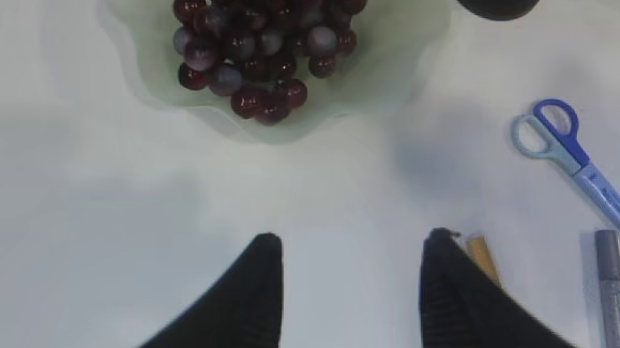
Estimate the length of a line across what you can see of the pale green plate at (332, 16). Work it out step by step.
Real size ≈ 21.3 cm
Opposite edges: (116, 16), (450, 16)
Size in the image = 450 - 116 = 334 px
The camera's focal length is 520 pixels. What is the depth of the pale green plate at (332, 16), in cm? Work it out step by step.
Distance from the camera = focal length · real size / size in the image = 520 · 21.3 / 334 = 33.2 cm
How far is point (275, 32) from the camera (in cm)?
31.1
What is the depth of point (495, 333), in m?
0.078
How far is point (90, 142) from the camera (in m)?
0.347
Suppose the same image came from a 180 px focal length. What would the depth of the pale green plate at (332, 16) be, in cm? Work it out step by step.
Distance from the camera = focal length · real size / size in the image = 180 · 21.3 / 334 = 11.5 cm
